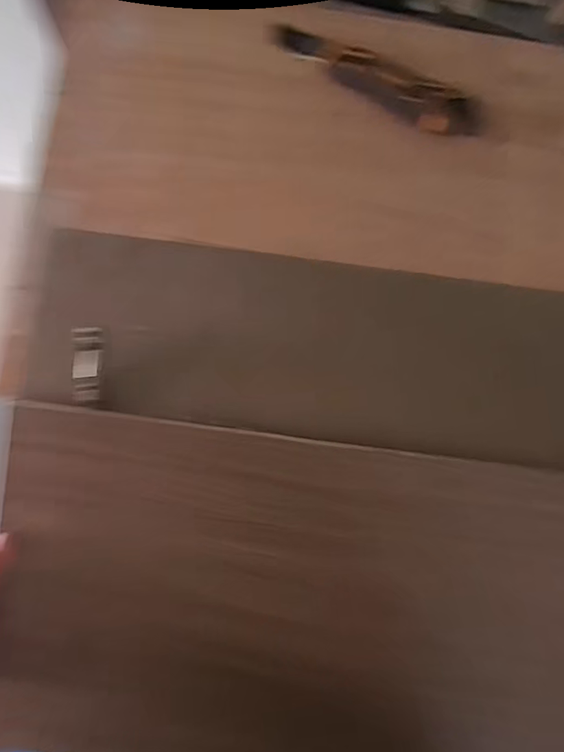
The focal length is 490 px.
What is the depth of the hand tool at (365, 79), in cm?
48.3
